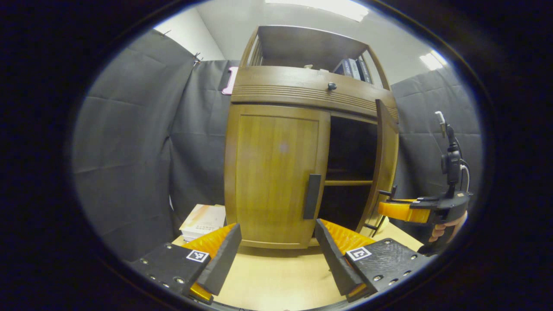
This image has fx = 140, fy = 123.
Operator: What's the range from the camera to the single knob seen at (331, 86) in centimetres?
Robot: 33.0 centimeters
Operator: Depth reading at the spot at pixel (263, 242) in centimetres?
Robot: 41.0 centimeters
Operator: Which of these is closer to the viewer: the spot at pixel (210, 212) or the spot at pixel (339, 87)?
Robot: The spot at pixel (339, 87)
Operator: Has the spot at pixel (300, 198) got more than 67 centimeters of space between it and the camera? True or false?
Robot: False
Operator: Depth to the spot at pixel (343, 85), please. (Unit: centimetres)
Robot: 35.0 centimeters
